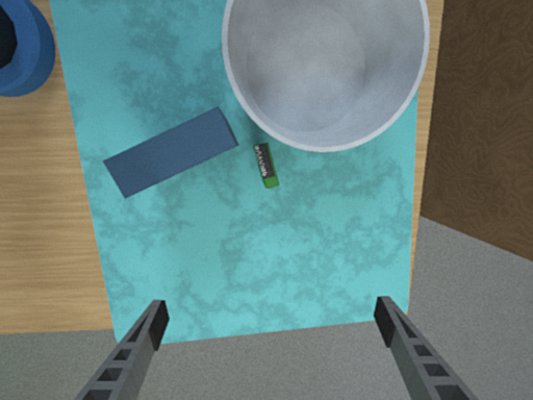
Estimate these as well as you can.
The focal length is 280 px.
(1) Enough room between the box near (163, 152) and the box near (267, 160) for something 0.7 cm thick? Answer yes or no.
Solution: yes
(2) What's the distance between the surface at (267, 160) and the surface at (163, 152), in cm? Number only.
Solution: 8.6
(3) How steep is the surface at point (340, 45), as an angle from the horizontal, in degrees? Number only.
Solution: 0
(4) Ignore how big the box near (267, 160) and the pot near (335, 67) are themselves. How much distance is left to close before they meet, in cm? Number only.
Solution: 0.8
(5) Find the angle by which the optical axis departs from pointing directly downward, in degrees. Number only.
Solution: 12
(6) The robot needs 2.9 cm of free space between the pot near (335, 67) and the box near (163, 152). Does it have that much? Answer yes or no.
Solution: no
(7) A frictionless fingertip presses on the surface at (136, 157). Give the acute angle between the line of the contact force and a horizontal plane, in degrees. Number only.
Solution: 90
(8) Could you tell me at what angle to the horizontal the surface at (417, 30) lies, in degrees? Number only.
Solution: 81
